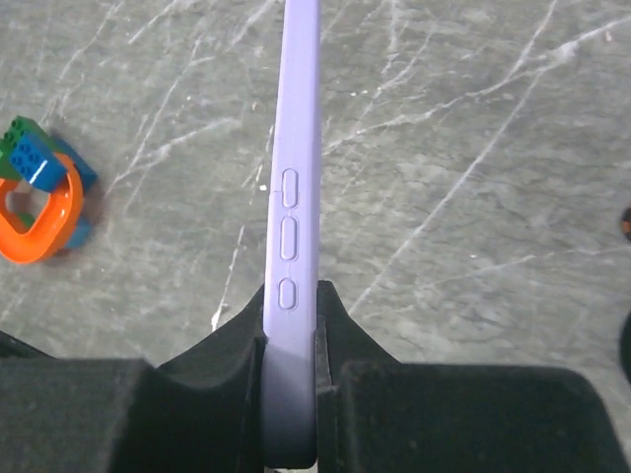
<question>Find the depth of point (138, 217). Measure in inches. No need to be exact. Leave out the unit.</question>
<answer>18</answer>
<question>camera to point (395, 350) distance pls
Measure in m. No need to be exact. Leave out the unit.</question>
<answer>0.38</answer>
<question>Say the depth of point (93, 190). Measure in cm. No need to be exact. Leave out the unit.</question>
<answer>47</answer>
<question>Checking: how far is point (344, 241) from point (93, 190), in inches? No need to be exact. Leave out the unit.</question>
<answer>11</answer>
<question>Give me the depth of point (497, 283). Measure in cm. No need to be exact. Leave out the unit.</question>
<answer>36</answer>
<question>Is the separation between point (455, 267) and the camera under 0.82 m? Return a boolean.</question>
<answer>true</answer>
